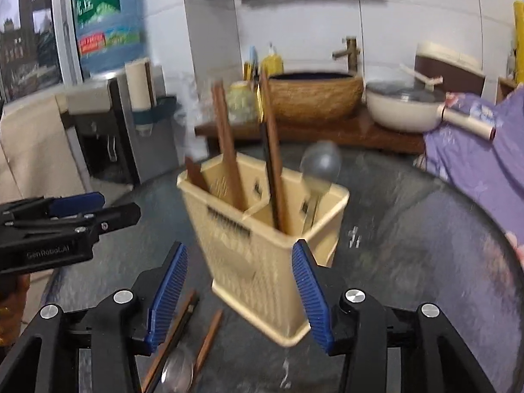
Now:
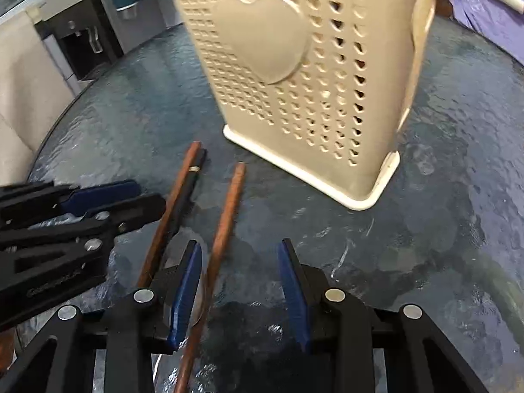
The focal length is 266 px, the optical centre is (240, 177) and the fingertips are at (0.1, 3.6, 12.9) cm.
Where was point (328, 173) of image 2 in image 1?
[270, 324]
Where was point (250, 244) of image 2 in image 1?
[222, 358]
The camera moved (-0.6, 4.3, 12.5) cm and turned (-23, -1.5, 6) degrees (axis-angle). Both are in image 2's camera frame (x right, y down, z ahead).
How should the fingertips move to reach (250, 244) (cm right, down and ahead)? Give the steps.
In image 1: (222, 358)
Lens distortion: too large to triangulate
Depth ≈ 15.8 cm
Right of the camera = (x - centre x) · depth / focal length = (250 - 240) · 15.8 / 266 = 0.6 cm
Down from the camera = (y - centre y) · depth / focal length = (244 - 177) · 15.8 / 266 = 4.0 cm
Offset = (right, down, depth) - fingertips = (0.6, 4.0, 15.8) - (0.1, 3.6, 12.9) = (0.5, 0.4, 2.9) cm
Would the fingertips close on that exact spot? no
